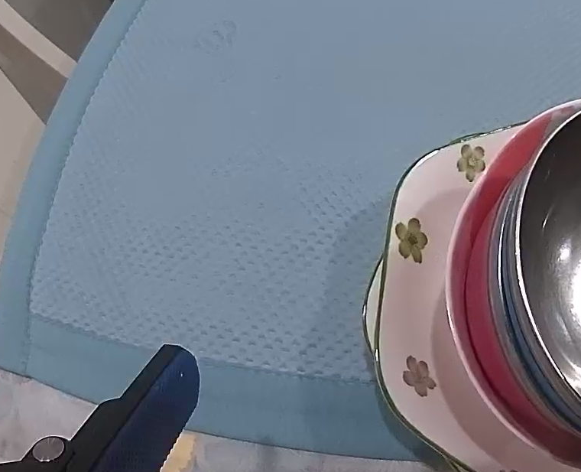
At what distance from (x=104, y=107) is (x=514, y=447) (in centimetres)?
29.7

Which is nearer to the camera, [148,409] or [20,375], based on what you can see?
[148,409]

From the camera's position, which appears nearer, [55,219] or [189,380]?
[189,380]

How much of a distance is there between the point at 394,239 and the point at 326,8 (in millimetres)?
203

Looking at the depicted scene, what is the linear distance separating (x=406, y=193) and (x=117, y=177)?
171 mm

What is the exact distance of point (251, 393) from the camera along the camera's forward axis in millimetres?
210

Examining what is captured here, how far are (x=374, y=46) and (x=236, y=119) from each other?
10.2cm

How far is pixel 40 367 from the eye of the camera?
225 mm

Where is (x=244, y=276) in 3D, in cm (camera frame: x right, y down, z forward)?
(-2.3, 2.0, 23.2)

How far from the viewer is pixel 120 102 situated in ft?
0.946

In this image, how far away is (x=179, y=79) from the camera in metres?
0.289

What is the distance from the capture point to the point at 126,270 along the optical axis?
241mm

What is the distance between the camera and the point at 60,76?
410 mm

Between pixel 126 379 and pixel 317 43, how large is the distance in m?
0.230

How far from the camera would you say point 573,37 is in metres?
0.274

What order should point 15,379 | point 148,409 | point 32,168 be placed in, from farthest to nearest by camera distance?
point 32,168 → point 15,379 → point 148,409

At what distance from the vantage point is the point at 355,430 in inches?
7.76

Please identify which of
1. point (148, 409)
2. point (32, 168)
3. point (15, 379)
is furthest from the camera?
point (32, 168)

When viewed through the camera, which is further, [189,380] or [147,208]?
[147,208]

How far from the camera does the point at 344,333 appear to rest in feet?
0.706

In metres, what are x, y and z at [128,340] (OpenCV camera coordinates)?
(-0.084, 0.052, 0.226)

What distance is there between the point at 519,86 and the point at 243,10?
19.9 centimetres

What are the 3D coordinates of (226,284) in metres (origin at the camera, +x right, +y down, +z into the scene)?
(-0.032, 0.024, 0.232)
